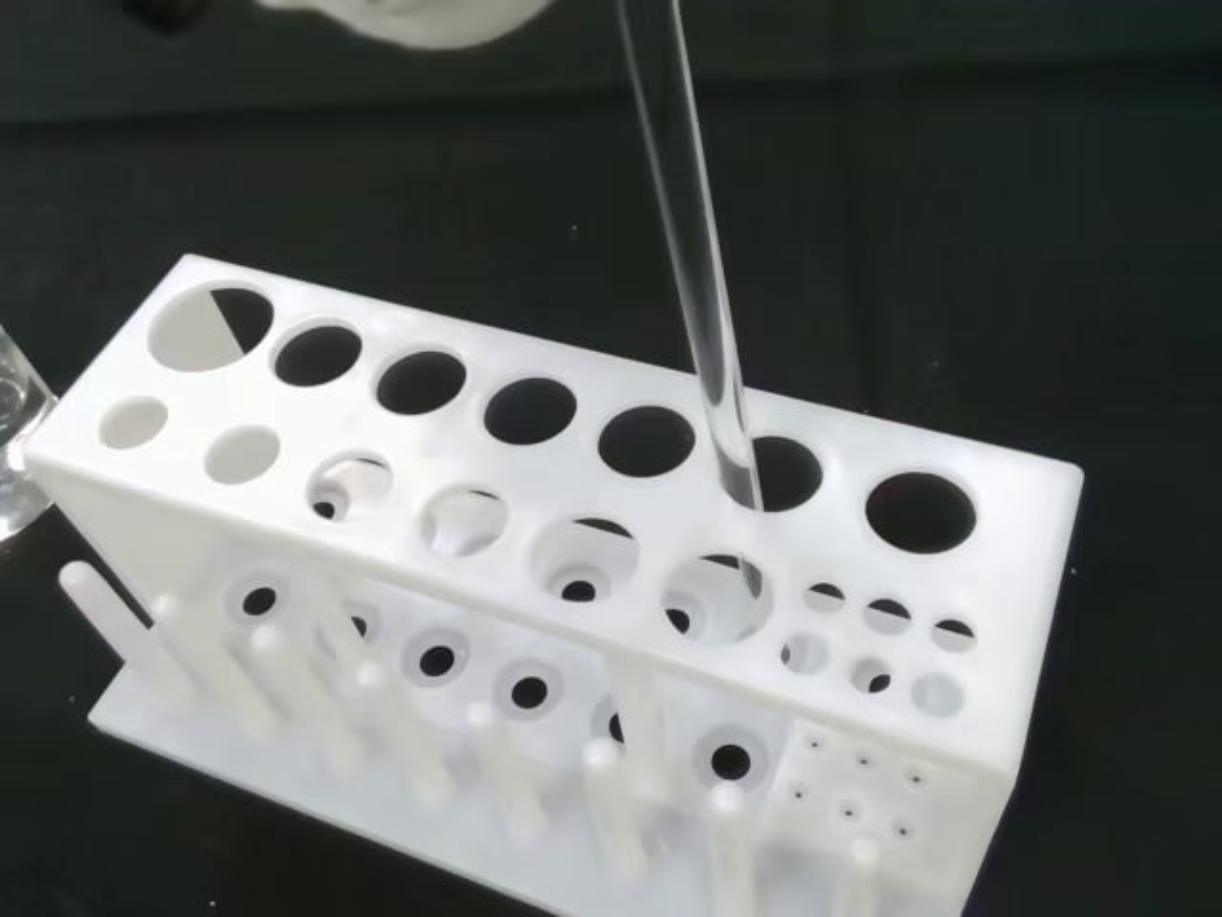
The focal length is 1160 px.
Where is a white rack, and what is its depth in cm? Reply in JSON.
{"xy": [575, 631], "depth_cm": 22.7}
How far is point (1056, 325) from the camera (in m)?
0.38
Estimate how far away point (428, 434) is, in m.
0.26
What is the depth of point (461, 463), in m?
0.26
